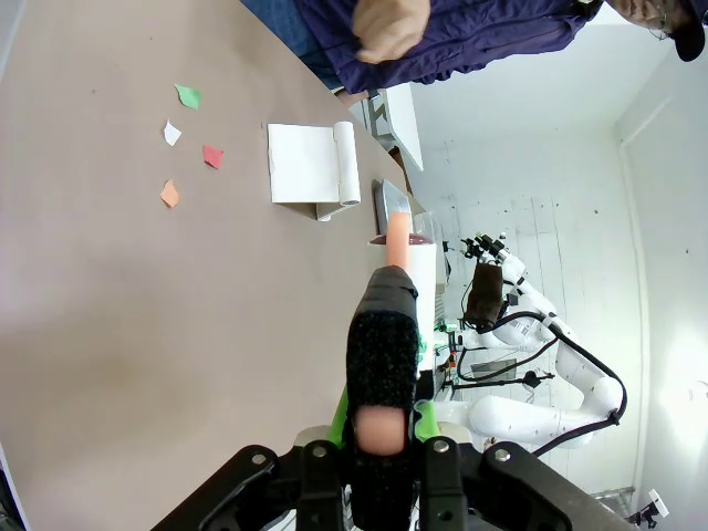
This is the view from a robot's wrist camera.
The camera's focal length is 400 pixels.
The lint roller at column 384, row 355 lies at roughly 0.10 m from the camera.
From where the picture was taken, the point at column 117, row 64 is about 0.26 m away.
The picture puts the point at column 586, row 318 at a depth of 2.56 m.
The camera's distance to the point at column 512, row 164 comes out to 2.74 m.
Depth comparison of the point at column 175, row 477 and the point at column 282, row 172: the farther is the point at column 282, row 172.
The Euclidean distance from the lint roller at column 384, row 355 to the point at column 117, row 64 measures 0.32 m.
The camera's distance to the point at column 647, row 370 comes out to 2.42 m.
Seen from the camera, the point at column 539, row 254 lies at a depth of 2.65 m.
